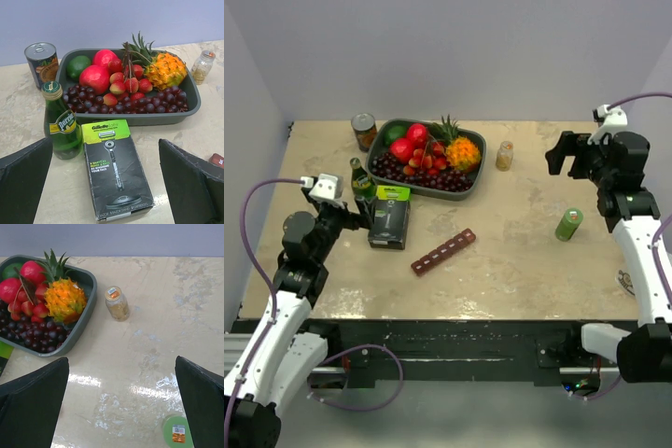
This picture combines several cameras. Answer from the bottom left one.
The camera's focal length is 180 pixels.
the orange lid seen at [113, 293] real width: 3.7 cm.
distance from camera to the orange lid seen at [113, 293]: 40.6 cm.
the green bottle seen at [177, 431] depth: 27.7 cm.
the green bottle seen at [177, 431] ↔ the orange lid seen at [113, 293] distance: 29.4 cm.
